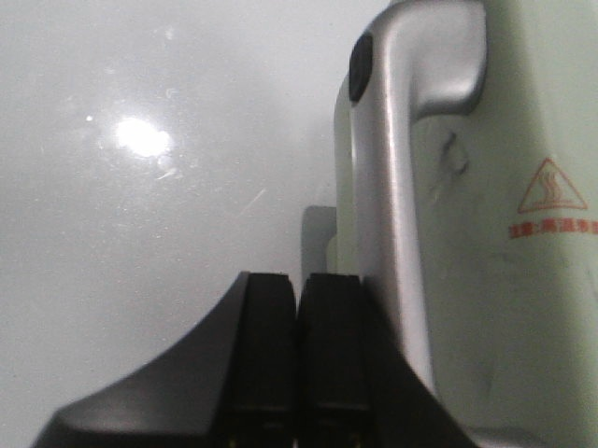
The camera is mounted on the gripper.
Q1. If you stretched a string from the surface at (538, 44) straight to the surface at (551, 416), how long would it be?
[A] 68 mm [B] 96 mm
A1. [B]

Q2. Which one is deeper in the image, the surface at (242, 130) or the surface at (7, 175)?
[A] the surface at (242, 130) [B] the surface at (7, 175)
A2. [A]

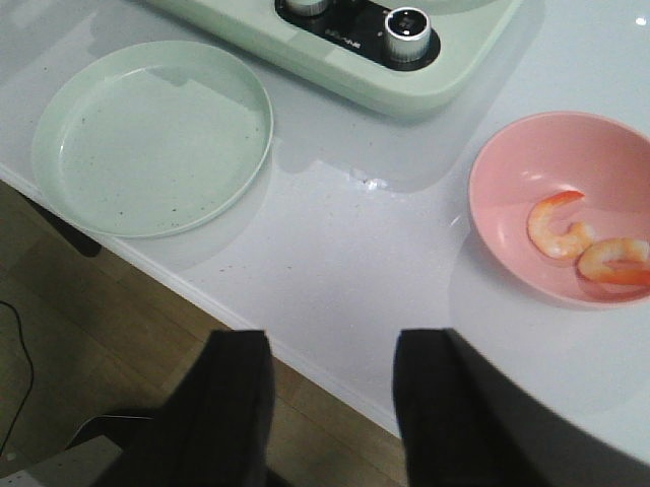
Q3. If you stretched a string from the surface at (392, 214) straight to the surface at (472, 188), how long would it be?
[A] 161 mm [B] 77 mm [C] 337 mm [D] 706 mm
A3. [B]

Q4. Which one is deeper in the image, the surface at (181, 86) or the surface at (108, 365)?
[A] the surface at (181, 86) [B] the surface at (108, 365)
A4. [B]

